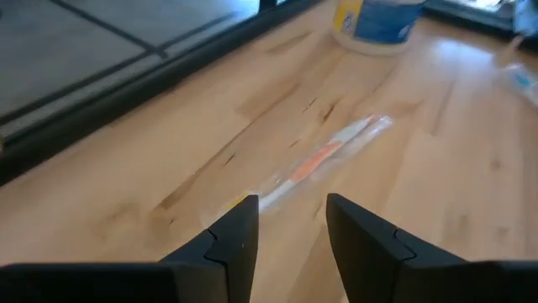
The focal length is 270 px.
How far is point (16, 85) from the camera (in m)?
1.557
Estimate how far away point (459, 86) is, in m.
0.330
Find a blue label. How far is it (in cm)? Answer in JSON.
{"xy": [387, 18], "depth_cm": 32.2}
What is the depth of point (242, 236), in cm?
7.0
